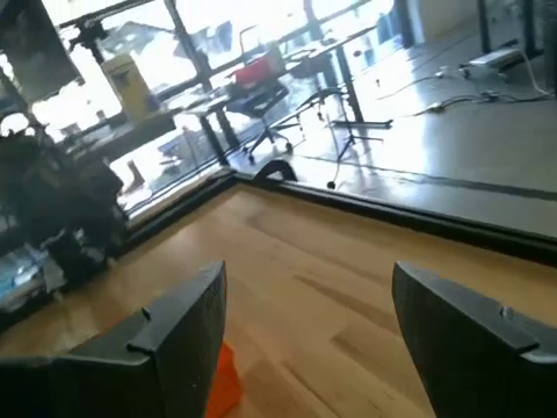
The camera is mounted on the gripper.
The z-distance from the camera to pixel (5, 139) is 54.9 centimetres.
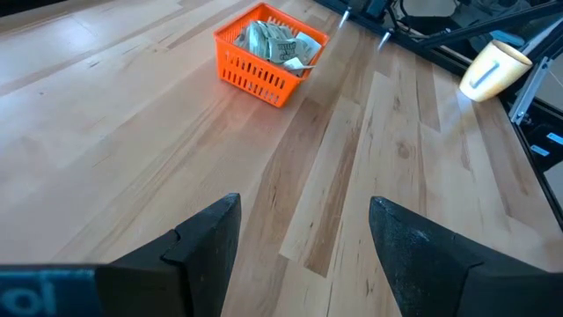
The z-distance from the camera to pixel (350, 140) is 36.6 centimetres.
